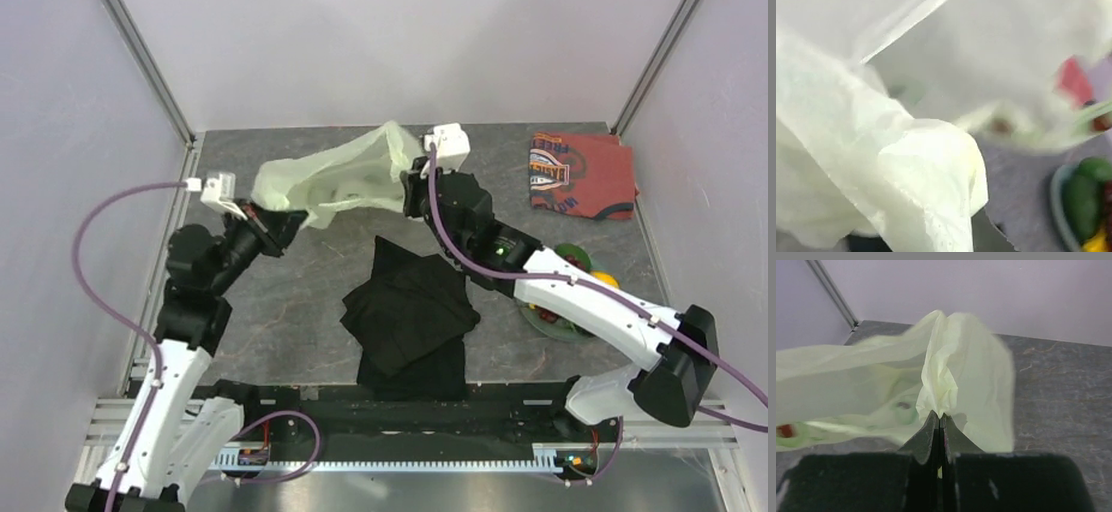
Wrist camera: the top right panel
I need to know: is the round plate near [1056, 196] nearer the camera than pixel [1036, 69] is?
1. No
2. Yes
1.
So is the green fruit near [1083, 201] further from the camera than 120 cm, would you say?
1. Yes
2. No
2.
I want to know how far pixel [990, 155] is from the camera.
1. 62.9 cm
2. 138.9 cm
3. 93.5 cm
1.
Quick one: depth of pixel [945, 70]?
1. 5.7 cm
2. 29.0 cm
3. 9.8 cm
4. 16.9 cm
2.
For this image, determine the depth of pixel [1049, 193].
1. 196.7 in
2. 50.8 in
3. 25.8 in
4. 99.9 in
3.
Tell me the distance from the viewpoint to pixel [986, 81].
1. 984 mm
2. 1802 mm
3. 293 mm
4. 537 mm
3.
